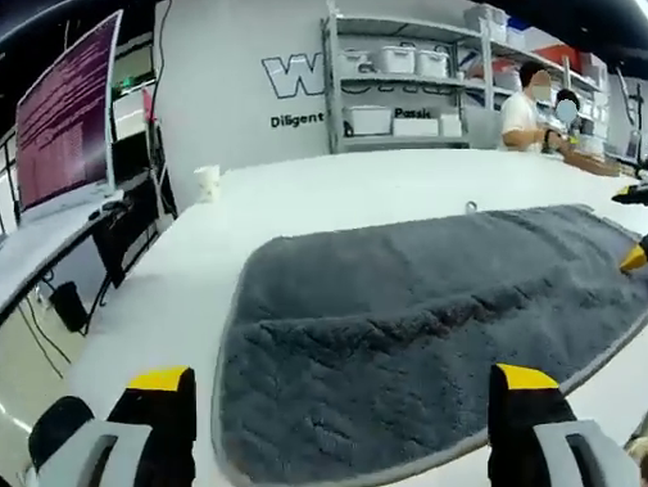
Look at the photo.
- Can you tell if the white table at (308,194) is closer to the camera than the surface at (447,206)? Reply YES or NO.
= NO.
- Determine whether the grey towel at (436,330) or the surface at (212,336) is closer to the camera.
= grey towel at (436,330)
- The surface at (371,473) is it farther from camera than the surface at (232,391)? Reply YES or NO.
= NO.
